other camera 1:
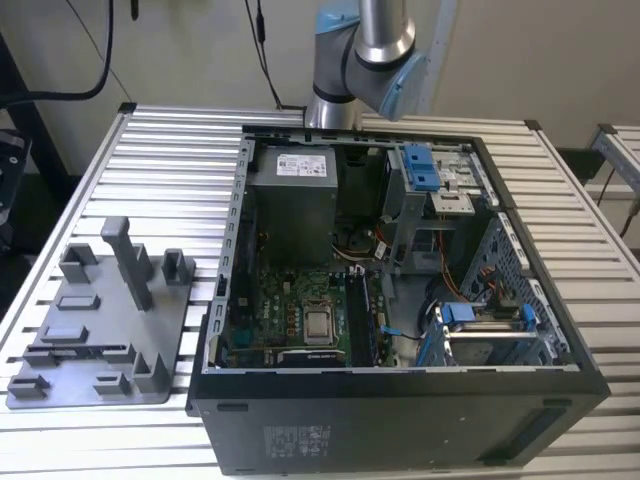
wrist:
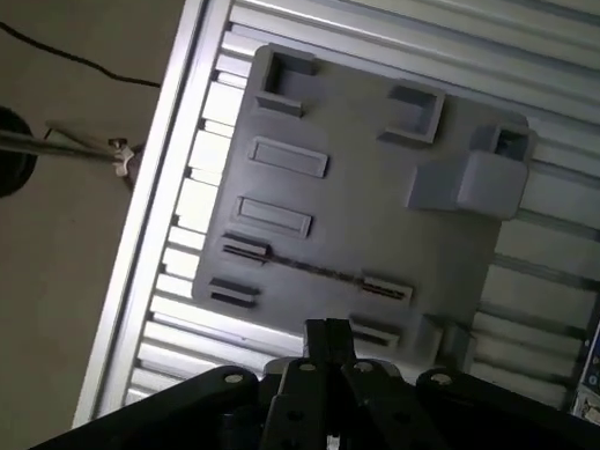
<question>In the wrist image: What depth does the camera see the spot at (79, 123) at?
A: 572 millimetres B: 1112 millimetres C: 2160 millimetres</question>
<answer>B</answer>
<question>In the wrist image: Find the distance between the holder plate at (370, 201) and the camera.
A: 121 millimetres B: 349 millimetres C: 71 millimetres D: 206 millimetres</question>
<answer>B</answer>
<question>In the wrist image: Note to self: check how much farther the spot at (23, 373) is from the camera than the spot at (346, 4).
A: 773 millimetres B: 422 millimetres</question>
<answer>A</answer>
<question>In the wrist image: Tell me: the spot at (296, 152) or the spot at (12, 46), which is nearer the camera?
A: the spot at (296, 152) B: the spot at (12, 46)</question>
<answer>A</answer>
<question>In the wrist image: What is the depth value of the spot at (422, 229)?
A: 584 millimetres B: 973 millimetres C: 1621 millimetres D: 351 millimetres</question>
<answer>D</answer>
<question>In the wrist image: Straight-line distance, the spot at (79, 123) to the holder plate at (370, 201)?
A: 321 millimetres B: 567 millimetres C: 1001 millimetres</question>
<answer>C</answer>
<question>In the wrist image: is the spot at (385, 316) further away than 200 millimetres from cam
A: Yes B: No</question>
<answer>A</answer>
